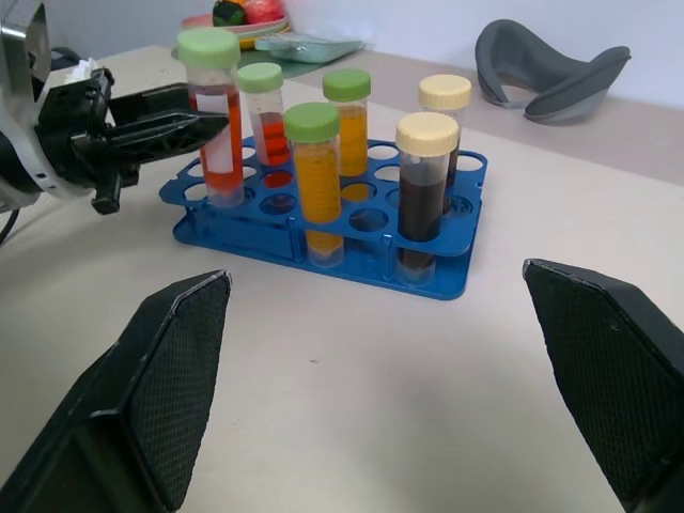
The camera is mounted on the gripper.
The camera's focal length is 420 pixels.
- camera-to-test tubes at <312, 182> distance (centimeters): 28
- range to the red tube at <221, 153> (centimeters): 30
- the blue rack at <321, 230> distance from lens (centimeters): 29
- the spot at <289, 416> depth (from camera) (centimeters): 23
